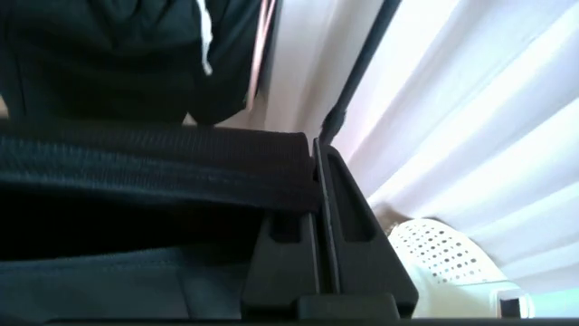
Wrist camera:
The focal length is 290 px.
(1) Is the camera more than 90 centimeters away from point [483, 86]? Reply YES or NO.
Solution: NO.
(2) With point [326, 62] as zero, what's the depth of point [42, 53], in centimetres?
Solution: -38.3
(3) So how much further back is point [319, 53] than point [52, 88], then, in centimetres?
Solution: 32.6
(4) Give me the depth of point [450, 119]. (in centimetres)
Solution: 65.1
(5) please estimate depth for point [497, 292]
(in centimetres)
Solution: 96.6
